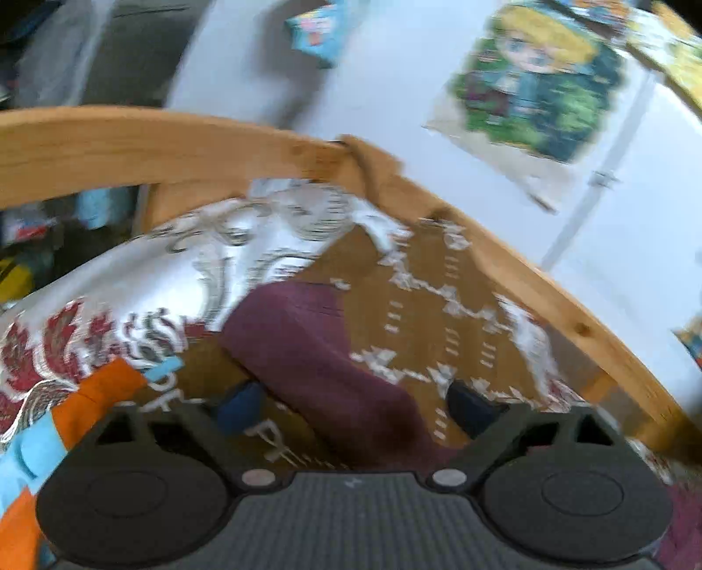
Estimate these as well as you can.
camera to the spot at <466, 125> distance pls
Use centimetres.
43.9 centimetres.

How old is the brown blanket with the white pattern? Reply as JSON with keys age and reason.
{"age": null, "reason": "can't tell a blanket's age from a photo"}

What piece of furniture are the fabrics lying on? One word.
Bed

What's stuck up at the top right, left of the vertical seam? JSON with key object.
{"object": "poster of a blond cartoon character"}

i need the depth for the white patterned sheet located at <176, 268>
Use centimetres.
17.9 centimetres.

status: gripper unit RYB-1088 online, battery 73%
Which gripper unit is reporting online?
Unit RYB-1088

